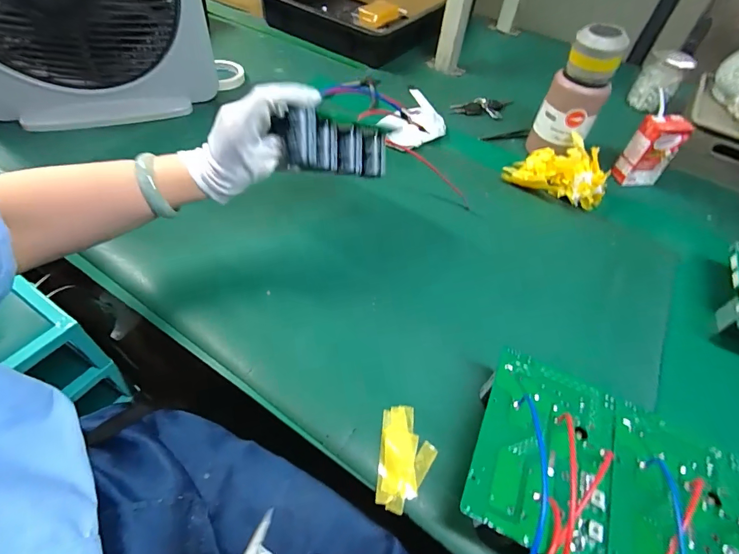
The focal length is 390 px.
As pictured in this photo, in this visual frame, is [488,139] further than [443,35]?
No

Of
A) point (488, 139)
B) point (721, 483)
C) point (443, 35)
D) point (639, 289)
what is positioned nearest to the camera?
point (721, 483)

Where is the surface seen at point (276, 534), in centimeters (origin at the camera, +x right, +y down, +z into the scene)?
(-9.1, 25.4, 38.4)

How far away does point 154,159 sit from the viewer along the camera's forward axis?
0.402 meters

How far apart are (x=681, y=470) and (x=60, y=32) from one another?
0.903 metres

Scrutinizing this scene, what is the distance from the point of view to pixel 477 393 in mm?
412

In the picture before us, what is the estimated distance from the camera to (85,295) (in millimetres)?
681

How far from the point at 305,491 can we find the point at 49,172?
0.394 m

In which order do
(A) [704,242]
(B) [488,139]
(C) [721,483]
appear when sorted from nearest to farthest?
(C) [721,483]
(A) [704,242]
(B) [488,139]

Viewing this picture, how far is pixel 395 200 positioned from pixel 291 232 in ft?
0.549

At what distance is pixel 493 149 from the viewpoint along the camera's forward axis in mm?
713

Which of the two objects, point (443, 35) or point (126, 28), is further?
point (443, 35)

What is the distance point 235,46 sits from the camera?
0.928 metres

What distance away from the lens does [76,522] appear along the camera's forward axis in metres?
0.263

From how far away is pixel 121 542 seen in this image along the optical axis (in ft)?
1.069

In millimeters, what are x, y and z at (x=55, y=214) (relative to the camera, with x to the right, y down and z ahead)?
(-286, -57, 355)

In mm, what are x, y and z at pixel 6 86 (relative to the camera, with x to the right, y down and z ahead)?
(-542, -284, 582)

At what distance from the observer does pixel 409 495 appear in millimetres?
346

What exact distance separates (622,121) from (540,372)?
78.1cm

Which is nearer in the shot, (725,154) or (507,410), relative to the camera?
(507,410)

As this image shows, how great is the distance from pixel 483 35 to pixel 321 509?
117.3 cm

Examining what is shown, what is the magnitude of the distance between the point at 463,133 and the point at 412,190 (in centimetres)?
22.2

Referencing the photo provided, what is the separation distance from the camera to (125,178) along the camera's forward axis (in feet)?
1.266
